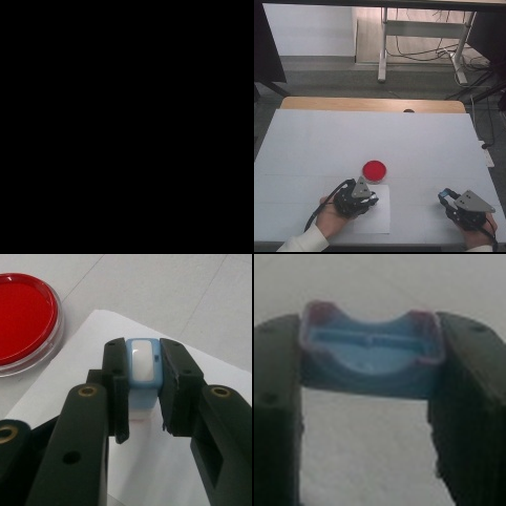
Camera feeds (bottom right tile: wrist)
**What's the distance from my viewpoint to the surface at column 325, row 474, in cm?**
14.3 cm

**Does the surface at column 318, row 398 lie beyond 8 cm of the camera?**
yes

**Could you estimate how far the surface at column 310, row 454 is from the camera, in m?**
0.145 m

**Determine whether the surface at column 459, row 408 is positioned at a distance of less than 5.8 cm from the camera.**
no

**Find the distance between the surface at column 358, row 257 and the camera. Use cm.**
19.6 cm

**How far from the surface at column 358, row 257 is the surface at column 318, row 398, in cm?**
6.5 cm

